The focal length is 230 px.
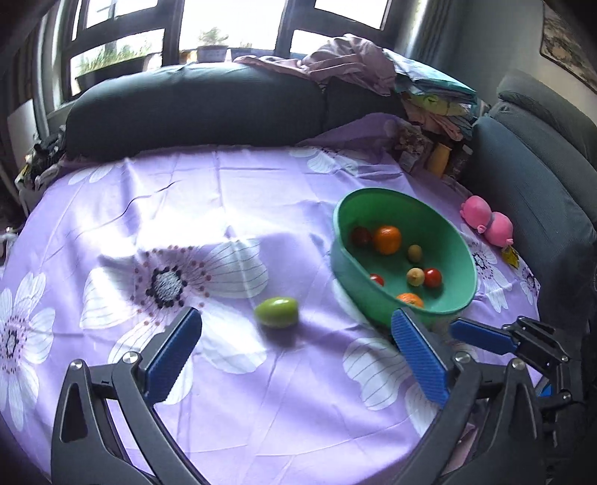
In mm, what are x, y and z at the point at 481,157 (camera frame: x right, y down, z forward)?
(616, -295, 552)

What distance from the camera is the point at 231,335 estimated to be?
0.688 feet

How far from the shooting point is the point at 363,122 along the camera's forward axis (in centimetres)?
53.9

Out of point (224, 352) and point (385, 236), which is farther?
point (385, 236)

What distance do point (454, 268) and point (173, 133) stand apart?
0.630m

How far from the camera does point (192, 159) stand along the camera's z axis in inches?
16.64

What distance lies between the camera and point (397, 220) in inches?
13.09

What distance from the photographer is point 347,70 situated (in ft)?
1.520

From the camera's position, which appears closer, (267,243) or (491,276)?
(267,243)

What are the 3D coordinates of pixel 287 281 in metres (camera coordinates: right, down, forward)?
(-0.013, 0.041, 0.247)

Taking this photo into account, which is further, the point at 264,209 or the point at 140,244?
the point at 264,209

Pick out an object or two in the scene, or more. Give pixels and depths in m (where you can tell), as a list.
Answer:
- green fruit [277, 312]: 0.213 m
- orange [409, 299]

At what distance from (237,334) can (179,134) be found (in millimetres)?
484

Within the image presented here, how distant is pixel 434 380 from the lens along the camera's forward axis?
0.062 m

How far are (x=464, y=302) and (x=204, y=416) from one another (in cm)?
28.3

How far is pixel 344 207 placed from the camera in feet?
0.925

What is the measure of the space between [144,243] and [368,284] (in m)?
0.251

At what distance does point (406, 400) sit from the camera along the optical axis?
159 millimetres
